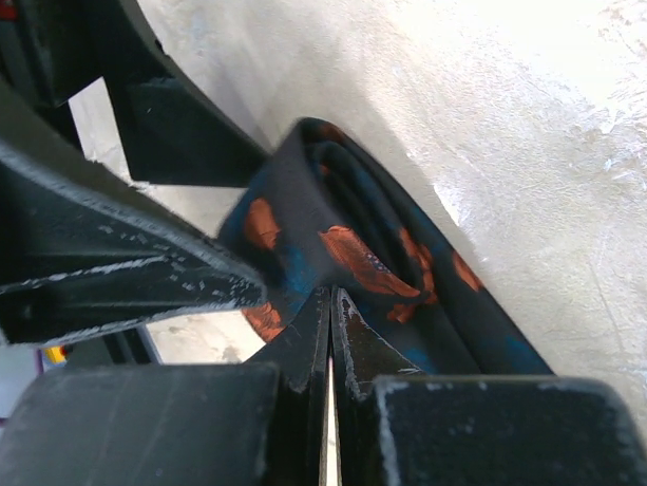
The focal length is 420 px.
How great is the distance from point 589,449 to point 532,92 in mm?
146

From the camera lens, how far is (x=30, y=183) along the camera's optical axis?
11.1 cm

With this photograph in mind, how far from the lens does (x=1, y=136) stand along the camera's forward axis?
0.095 metres

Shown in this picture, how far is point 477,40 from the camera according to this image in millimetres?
155

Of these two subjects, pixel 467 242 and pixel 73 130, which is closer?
pixel 467 242

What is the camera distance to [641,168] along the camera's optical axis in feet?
0.424

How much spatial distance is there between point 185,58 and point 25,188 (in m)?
0.174

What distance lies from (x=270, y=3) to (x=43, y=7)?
0.106m

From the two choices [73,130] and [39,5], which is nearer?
[39,5]

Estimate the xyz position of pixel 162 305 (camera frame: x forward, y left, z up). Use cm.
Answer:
(14.1, 5.4, -2.1)

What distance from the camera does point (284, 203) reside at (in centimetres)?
15.5

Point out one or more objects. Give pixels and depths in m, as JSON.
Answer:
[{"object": "roll", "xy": [453, 303], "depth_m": 0.161}]

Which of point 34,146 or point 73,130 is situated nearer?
point 34,146

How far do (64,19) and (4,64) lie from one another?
0.095ft

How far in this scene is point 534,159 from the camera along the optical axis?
0.148 metres

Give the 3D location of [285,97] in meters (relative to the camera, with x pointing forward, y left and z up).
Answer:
(0.213, 0.019, 0.074)

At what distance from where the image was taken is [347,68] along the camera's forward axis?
0.190 metres

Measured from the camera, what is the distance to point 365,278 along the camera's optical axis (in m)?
0.142
